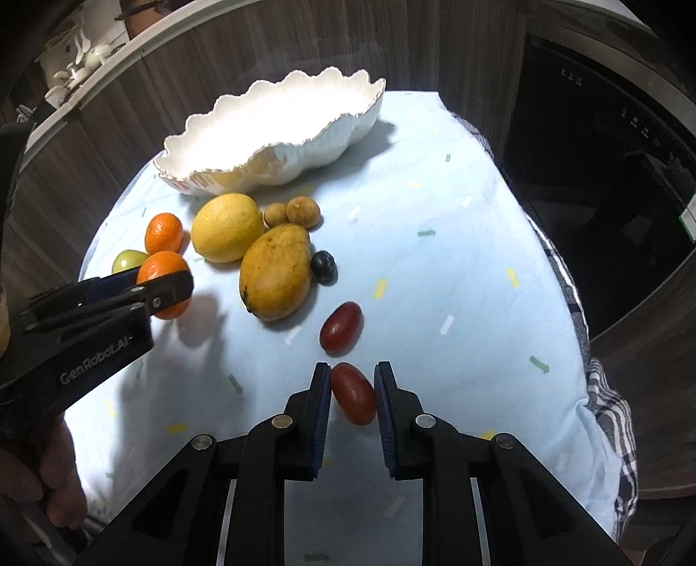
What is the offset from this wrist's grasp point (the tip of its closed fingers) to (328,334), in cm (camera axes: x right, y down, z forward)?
(-1.4, -1.8, 2.1)

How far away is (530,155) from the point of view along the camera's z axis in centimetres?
52.8

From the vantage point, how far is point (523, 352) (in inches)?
5.43

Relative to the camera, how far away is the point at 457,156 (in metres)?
0.230

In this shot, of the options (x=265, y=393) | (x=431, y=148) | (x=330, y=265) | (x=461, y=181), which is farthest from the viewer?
(x=431, y=148)

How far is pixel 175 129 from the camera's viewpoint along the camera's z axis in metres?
0.556

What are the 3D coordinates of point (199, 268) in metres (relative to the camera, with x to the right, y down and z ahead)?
(-0.131, -0.028, 0.204)

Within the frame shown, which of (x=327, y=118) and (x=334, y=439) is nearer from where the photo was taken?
(x=334, y=439)

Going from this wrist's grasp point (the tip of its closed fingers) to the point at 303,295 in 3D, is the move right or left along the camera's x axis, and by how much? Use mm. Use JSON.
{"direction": "left", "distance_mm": 31}

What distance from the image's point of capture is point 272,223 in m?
0.208

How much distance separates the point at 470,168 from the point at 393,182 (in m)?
0.079

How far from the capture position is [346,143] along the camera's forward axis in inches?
8.34

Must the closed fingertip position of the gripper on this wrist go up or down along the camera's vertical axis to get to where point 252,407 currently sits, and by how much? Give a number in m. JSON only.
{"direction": "down", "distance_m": 0.027}

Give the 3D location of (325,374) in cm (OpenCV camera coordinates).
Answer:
(-1.1, 3.0, 10.6)

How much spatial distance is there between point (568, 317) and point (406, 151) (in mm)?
218

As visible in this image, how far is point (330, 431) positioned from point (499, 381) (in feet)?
0.327

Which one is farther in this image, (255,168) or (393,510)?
(255,168)

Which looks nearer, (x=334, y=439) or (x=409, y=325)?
(x=334, y=439)

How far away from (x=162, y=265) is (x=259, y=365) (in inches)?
3.50

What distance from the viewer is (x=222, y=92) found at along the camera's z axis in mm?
490

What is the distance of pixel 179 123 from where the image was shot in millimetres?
542

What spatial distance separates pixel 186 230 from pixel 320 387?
0.790 ft

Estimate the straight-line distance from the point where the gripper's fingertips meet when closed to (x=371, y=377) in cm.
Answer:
2.1

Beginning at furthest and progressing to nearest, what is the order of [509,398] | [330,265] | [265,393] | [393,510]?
1. [330,265]
2. [265,393]
3. [509,398]
4. [393,510]

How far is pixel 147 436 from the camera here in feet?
0.440

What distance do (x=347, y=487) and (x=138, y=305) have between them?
131 millimetres

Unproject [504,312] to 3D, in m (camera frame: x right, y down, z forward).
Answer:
(0.098, 0.007, 0.152)
